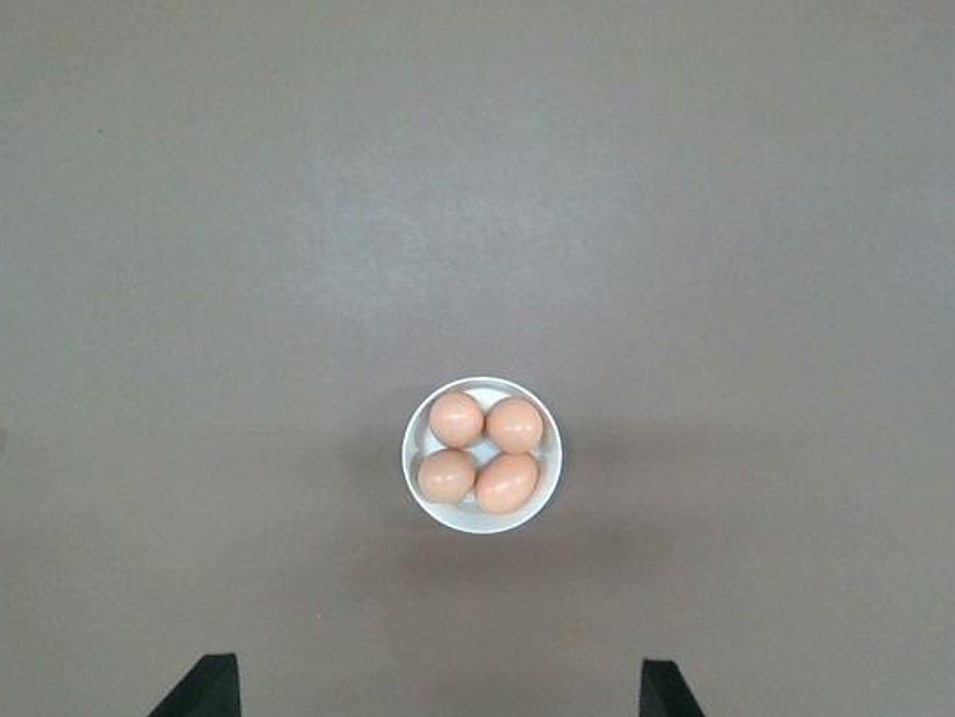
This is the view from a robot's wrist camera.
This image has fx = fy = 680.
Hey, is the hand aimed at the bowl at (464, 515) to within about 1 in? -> No.
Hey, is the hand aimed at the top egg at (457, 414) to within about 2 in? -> Yes.
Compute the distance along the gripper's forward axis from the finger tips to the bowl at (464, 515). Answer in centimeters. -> 36.3 cm.
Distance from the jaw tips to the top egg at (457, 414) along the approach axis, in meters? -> 0.345 m.
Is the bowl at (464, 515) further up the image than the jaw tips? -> Yes.
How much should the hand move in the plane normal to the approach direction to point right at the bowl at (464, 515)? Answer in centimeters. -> Left by 0.6 cm, down by 5.2 cm.
